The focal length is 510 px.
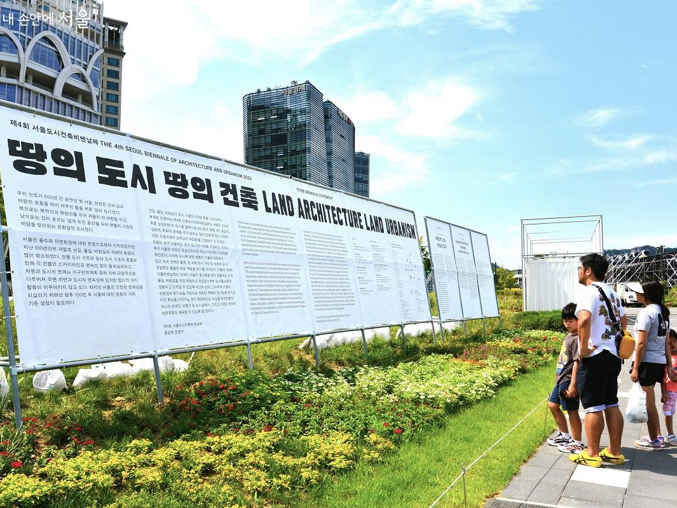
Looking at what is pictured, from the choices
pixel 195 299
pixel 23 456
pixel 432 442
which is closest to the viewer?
pixel 23 456

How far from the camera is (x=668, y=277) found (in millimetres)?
78272

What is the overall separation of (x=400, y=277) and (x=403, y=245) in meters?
1.02

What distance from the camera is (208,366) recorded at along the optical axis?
27.5 ft

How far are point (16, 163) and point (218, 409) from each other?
3.66 meters

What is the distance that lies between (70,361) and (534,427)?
5530 millimetres

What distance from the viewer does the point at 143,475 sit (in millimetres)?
4373

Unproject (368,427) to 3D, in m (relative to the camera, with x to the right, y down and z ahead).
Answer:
(0.35, 2.00, 5.91)

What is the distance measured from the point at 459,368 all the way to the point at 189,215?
5516mm

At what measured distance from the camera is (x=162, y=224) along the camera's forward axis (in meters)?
7.23

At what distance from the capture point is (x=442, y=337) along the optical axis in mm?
14002

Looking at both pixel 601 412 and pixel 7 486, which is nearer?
pixel 7 486

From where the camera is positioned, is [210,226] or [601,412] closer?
[601,412]

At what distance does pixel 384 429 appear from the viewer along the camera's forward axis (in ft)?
18.9

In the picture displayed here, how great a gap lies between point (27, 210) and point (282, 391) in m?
3.84

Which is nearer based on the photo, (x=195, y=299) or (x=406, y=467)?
(x=406, y=467)

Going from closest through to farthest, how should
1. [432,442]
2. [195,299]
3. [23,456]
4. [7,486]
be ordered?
[7,486] < [23,456] < [432,442] < [195,299]

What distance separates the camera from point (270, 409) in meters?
6.50

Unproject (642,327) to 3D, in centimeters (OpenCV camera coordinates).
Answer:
(326, 78, 543)

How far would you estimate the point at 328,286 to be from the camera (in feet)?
33.3

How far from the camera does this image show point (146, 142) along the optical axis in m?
7.41

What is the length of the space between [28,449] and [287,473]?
8.20 feet

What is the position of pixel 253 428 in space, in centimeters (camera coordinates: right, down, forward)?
(-95, 197, 580)
